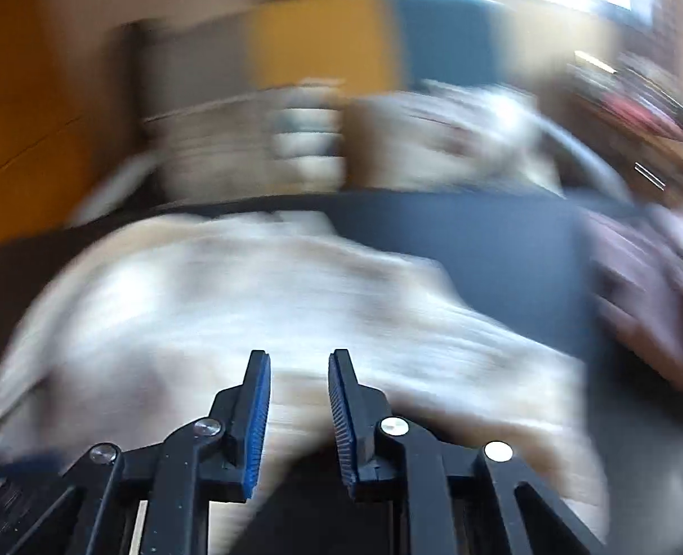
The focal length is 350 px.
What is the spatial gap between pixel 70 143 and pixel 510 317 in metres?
1.658

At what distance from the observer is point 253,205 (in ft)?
1.602

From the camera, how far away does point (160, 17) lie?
0.869m

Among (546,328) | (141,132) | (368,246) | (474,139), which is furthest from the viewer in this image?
(141,132)

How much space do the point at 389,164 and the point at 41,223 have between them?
1.276 m

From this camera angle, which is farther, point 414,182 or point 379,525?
point 414,182

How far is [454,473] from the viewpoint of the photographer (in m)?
0.068

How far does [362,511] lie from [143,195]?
1.008 m

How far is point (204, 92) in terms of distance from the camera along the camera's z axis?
0.860m

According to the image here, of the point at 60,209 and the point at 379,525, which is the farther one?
the point at 60,209

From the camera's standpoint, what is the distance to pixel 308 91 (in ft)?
2.653

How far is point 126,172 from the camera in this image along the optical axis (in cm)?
80.2

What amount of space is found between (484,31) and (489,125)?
34.5cm

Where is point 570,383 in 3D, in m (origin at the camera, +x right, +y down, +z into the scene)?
(0.182, 0.081, 0.219)

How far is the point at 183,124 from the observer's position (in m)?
0.825

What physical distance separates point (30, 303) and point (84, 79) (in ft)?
4.025

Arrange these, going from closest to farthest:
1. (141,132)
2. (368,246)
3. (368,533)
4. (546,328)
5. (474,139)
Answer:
1. (368,533)
2. (546,328)
3. (368,246)
4. (474,139)
5. (141,132)

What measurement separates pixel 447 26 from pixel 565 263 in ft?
2.728

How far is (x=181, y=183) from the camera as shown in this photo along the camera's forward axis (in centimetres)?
86.1

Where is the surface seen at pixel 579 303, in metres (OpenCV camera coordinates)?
(0.238, 0.026, 0.283)

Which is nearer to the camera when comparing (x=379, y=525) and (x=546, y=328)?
(x=379, y=525)

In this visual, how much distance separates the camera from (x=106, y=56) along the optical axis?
0.922 meters

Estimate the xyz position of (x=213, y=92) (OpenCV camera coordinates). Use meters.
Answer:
(-0.361, -0.549, 0.860)
